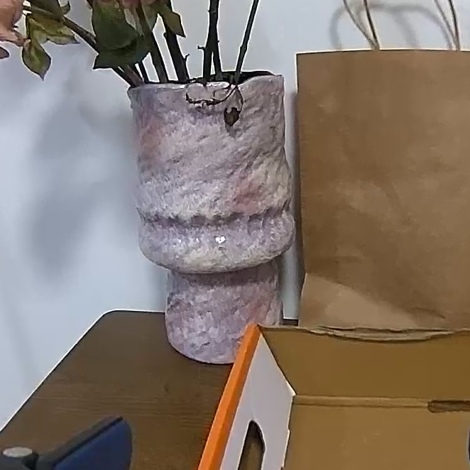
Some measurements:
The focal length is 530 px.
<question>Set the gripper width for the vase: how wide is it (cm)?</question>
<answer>12.4 cm</answer>
